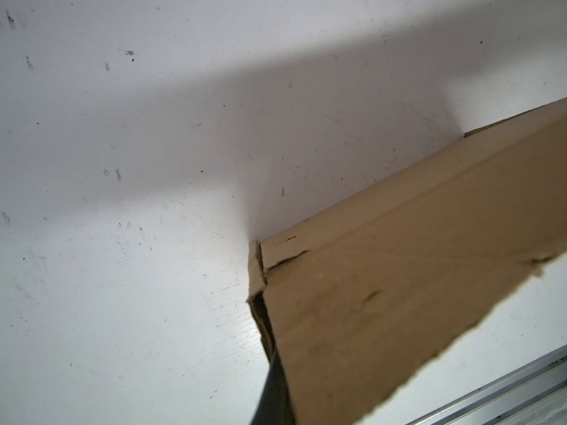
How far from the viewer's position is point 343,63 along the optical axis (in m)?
0.260

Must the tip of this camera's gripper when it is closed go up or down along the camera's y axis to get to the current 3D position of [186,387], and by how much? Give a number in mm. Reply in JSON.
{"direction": "down", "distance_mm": 116}

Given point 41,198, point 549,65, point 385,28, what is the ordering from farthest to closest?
point 549,65
point 385,28
point 41,198

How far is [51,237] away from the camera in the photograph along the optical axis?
22.8 cm

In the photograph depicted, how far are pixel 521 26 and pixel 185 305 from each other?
0.509 meters

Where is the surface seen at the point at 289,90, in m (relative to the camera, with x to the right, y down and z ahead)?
(0.007, -0.122, 0.253)

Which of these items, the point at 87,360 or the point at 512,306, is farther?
the point at 512,306

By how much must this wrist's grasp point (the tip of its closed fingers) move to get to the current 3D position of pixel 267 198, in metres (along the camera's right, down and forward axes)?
(-0.019, -0.063, 0.158)

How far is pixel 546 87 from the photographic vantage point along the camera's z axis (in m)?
0.298

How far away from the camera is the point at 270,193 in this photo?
0.832ft

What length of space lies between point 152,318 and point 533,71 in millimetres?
528

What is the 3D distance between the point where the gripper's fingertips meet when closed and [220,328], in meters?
0.180

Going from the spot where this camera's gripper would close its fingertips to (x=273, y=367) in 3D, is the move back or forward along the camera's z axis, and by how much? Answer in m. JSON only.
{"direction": "back", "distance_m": 0.019}

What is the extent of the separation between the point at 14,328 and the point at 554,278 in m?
0.608

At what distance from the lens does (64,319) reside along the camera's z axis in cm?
23.1

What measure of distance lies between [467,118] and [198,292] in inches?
14.27

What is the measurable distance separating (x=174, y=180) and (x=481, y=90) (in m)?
0.373

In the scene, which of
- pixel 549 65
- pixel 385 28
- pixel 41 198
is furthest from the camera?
pixel 549 65

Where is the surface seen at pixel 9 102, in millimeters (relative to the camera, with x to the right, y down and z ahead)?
(-245, -92, 220)

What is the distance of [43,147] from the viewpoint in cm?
22.5

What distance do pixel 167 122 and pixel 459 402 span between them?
1.487 feet

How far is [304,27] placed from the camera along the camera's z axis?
0.832 ft

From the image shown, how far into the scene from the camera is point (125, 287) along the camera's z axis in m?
0.237

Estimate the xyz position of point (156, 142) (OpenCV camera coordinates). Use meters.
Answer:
(-0.124, -0.064, 0.237)

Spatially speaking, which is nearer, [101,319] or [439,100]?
[101,319]

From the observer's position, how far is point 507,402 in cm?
30.2

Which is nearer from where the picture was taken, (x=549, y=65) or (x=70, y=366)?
(x=70, y=366)
